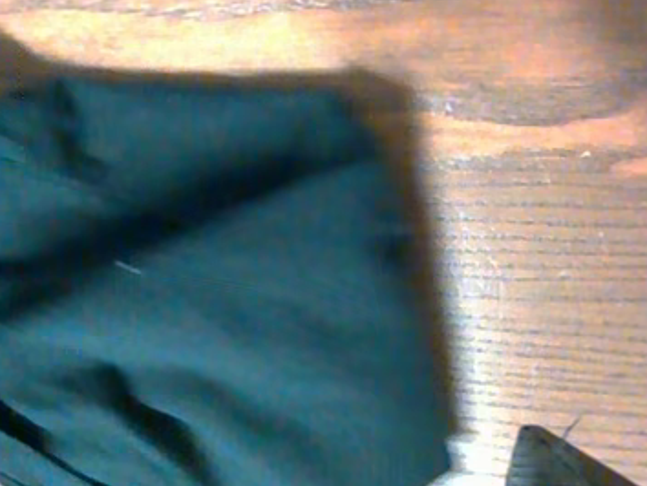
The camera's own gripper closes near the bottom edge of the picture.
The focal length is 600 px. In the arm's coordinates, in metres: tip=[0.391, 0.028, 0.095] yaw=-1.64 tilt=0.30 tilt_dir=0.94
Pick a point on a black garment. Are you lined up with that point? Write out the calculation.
Black garment: pixel (77, 256)
Where the gripper would land: (332, 284)
Offset right in the image ≈ -0.089 m
Offset up in the image ≈ 0.001 m
Image right, in the arm's axes = (cos(yaw), sin(yaw)) = (cos(-1.64), sin(-1.64)) = (-0.069, -0.998)
Image up, in the arm's axes = (-sin(yaw), cos(yaw)) = (0.998, -0.069)
Move = offset right * image right + offset up * image up = -0.089 * (-0.069, -0.998) + 0.001 * (0.998, -0.069) = (0.007, 0.089) m
Goal = tip + move = (0.391, 0.028) + (0.007, 0.089) = (0.398, 0.117) m
Length of the move = sqrt(0.007^2 + 0.089^2) = 0.089 m
Lined up (within 0.02 m)? 0.089 >= 0.02, so no
